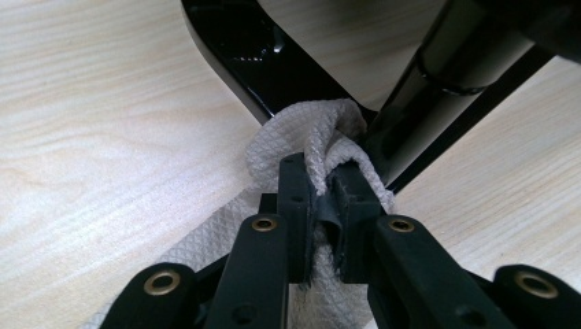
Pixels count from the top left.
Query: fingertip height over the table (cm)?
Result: The drop is 1.6 centimetres.
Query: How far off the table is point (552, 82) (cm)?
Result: Its height is 0.0 centimetres.
